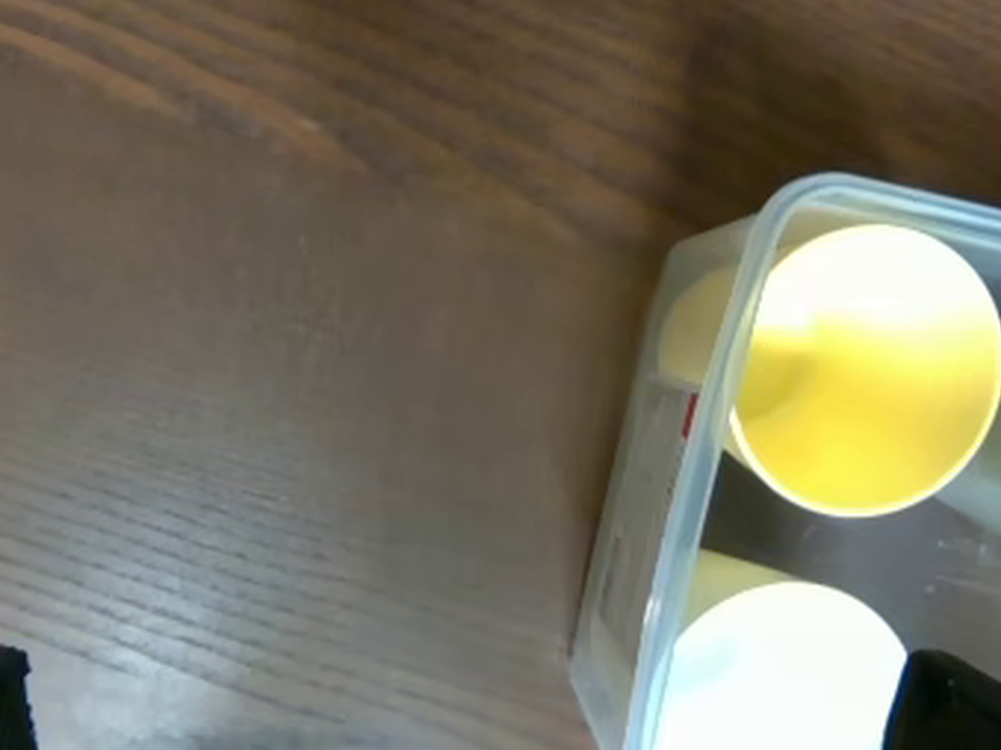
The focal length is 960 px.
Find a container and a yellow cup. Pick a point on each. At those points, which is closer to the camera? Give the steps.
Container: pixel (967, 594), depth ≈ 35.3 cm
Yellow cup: pixel (869, 385), depth ≈ 29.5 cm
Depths: 29.5 < 35.3
Closer to the camera: yellow cup
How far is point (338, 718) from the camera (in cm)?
32.7
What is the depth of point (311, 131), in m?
0.312
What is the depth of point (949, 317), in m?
0.255
